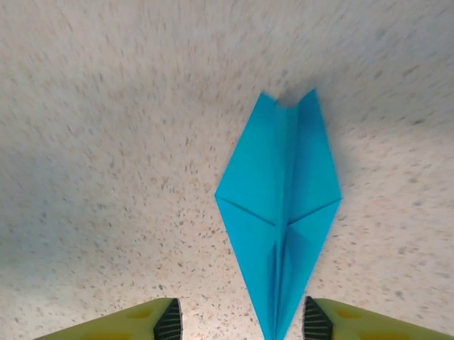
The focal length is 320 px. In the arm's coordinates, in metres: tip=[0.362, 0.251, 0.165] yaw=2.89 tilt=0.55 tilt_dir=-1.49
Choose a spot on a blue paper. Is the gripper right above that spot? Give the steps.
Blue paper: pixel (279, 192)
Going straight down, the gripper lands at: (281, 254)
Gap right in the image ~ -0.001 m
Gap up in the image ~ 0.046 m
Image right, in the arm's axes = (cos(yaw), sin(yaw)) = (cos(2.89), sin(2.89)) = (-0.969, 0.249)
Image up, in the arm's axes = (-sin(yaw), cos(yaw)) = (-0.249, -0.969)
Move = gap right * image right + gap up * image up = -0.001 * (-0.969, 0.249) + 0.046 * (-0.249, -0.969) = (-0.010, -0.045) m
Goal = tip + move = (0.362, 0.251) + (-0.010, -0.045) = (0.352, 0.206) m
Length of the move = sqrt((-0.010)**2 + (-0.045)**2) = 0.046 m
Lined up (within 0.02 m)? 0.046 >= 0.02, so no
